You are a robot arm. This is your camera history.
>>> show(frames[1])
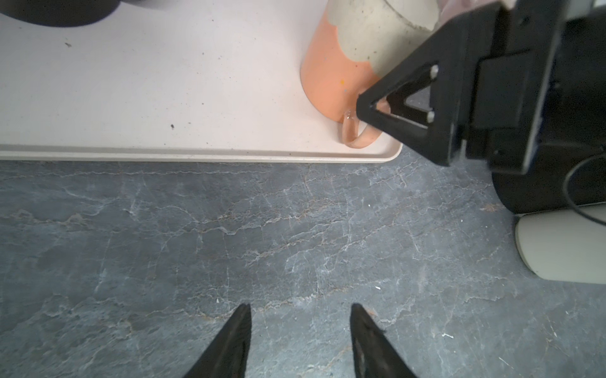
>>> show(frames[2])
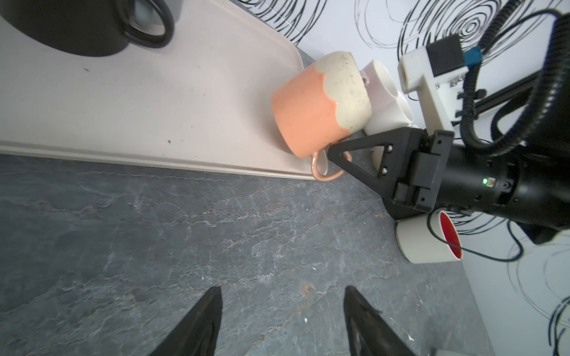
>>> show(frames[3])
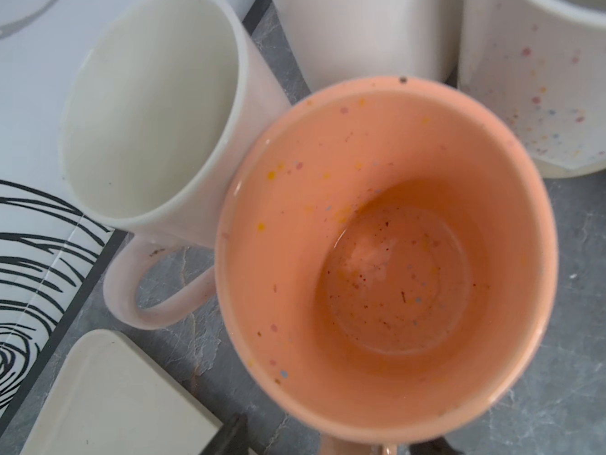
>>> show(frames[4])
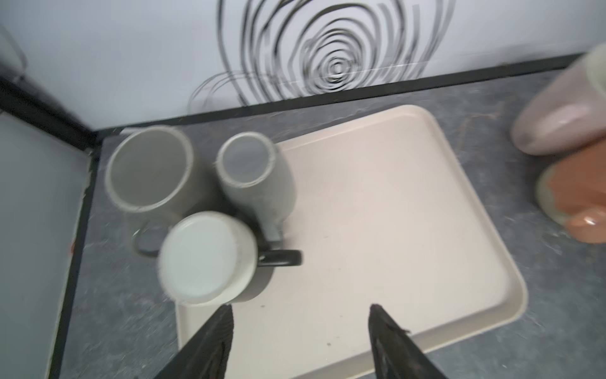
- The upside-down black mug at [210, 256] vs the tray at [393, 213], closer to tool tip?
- The upside-down black mug.
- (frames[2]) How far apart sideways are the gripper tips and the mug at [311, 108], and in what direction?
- 3.3 cm right.
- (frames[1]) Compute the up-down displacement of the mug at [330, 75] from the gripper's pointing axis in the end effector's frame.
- 9.1 cm up.
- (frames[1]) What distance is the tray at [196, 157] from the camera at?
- 15.1 cm.
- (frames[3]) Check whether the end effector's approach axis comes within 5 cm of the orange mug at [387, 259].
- Yep.
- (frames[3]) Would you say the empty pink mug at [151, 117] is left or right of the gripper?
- Left.
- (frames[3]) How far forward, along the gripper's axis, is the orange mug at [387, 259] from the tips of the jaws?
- 8.4 cm.
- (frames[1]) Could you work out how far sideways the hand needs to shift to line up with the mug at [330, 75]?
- 2.8 cm right.
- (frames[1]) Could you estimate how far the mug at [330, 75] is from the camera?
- 18.0 cm.
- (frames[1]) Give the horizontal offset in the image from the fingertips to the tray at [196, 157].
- 7.3 cm left.
